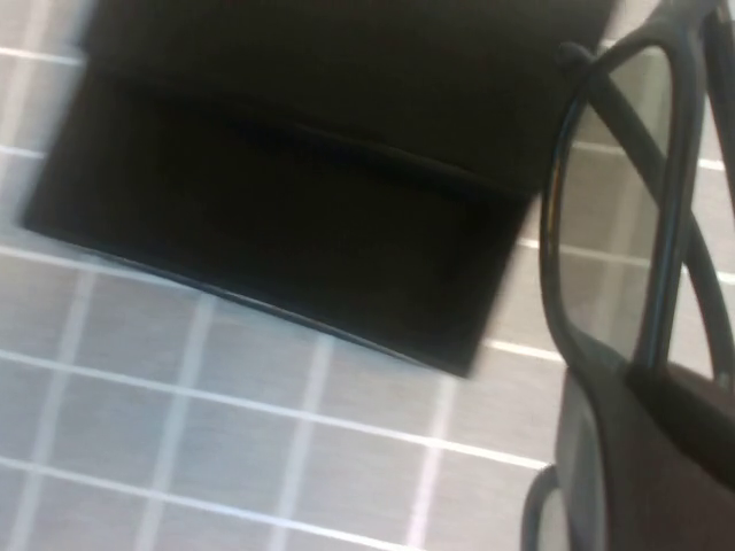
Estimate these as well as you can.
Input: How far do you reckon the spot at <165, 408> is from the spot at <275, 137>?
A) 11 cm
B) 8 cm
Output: A
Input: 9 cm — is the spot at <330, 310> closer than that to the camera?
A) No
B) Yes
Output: A
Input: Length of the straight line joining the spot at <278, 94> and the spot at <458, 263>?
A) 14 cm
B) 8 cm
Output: B
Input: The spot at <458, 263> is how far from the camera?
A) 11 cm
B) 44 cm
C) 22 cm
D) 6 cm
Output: C
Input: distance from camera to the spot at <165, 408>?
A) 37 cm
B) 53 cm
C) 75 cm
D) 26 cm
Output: D
